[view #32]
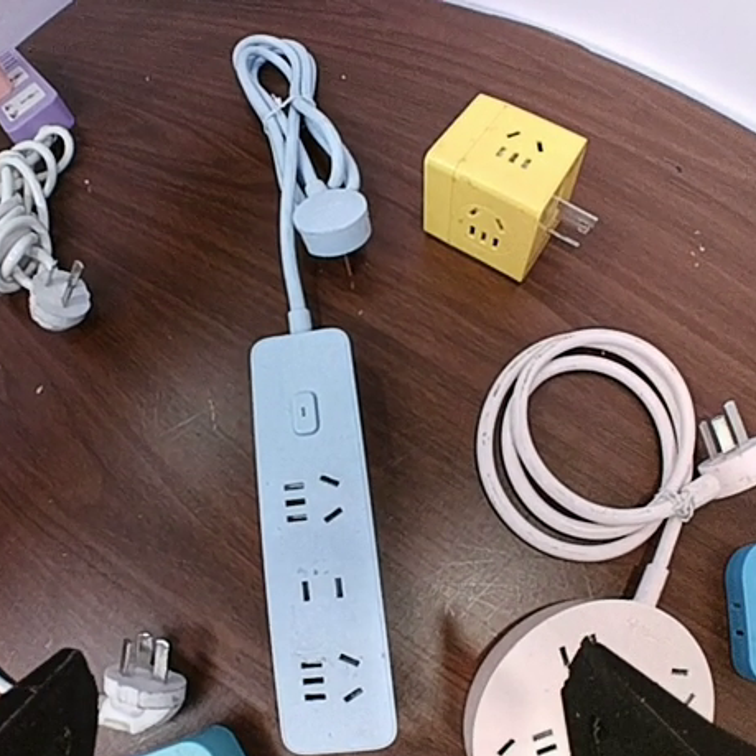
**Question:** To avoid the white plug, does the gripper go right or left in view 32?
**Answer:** Right.

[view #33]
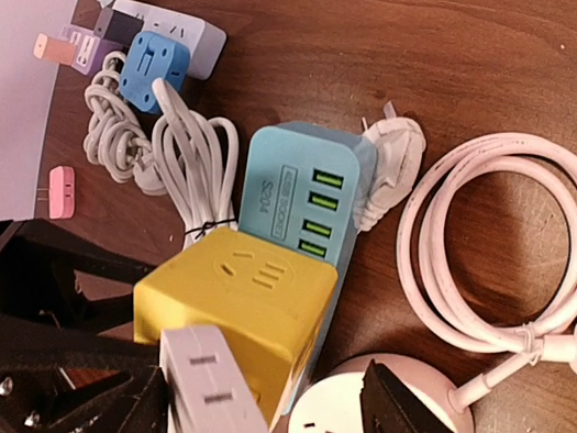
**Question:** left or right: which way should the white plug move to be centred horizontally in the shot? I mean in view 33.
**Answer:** Left.

